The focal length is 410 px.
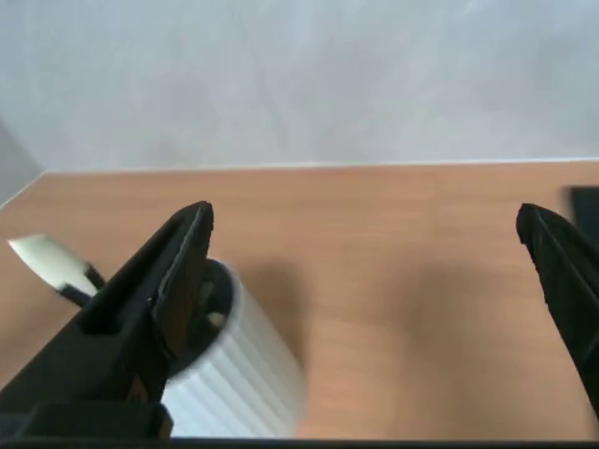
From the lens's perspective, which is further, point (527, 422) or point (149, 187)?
point (149, 187)

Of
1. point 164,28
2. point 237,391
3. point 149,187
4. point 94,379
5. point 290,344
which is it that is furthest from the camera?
point 149,187

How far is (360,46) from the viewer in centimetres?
64.9

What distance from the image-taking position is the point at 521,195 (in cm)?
63.7

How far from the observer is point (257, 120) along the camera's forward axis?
0.817 meters

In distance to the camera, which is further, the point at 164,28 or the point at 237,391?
the point at 164,28

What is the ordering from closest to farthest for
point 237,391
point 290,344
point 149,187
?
point 237,391 < point 290,344 < point 149,187

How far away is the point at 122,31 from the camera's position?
2.582 feet

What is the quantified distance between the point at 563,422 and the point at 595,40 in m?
0.503

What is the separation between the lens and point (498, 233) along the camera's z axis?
23.60 inches

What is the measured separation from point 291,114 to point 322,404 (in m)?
0.520

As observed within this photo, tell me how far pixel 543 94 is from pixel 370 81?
27.5 cm

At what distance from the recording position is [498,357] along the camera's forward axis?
45.7cm

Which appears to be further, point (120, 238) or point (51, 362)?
point (120, 238)

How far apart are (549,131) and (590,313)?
680 millimetres

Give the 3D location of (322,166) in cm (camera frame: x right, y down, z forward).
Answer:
(5.0, -11.9, 84.0)

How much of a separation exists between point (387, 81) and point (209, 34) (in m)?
0.323

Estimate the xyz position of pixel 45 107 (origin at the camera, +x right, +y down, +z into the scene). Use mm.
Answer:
(-588, -273, 1005)

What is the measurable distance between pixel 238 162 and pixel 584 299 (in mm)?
867

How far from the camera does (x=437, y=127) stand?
2.281 feet

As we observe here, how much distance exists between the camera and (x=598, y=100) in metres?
0.580

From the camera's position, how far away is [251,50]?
2.361 ft

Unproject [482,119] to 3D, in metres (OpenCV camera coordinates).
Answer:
(0.308, -0.178, 0.659)
